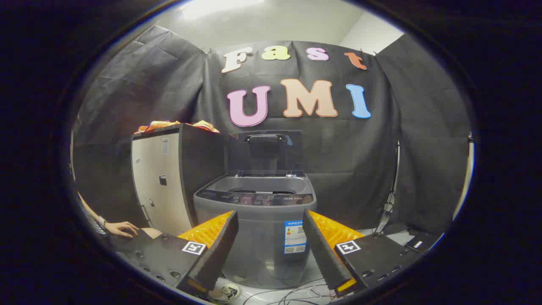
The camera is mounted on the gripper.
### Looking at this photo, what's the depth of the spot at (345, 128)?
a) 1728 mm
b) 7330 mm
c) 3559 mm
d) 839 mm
d)

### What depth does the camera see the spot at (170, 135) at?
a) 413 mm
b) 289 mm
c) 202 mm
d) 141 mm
a)

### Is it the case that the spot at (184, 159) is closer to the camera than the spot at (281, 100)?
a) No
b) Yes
b)

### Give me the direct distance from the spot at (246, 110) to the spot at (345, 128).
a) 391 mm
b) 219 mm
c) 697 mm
c)

